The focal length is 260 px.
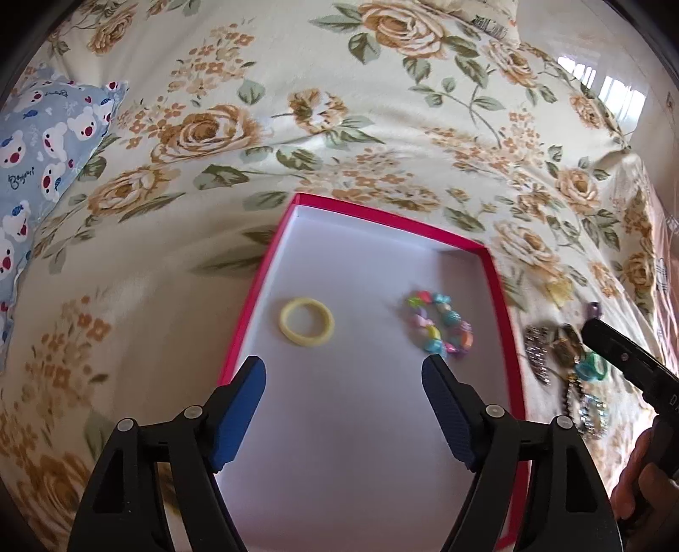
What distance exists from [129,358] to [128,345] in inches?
0.51

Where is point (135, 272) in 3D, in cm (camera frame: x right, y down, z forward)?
(-20.5, -1.8, 19.7)

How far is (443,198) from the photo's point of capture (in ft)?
1.128

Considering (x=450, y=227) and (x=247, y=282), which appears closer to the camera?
(x=247, y=282)

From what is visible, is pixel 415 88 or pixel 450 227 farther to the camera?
pixel 415 88

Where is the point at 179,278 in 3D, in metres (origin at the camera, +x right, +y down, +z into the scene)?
(-0.144, -0.010, 0.197)

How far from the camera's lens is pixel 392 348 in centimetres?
19.4

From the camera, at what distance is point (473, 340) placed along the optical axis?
0.211m

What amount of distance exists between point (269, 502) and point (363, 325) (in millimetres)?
145

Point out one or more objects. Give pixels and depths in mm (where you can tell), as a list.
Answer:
- yellow ring [306,321]
- blue pillow [38,148]
- yellow clip [559,291]: 277 mm
- red-rimmed box [271,263]: 199 mm

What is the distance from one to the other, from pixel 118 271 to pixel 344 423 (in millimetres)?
256

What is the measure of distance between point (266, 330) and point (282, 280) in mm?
46

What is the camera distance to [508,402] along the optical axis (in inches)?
6.68

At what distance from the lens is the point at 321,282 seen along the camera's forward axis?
0.215 metres

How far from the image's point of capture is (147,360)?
15.6cm

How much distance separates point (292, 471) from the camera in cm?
12.9

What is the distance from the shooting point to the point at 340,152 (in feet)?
1.224

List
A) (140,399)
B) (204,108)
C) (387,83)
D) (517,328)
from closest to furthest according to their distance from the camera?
(140,399), (517,328), (204,108), (387,83)
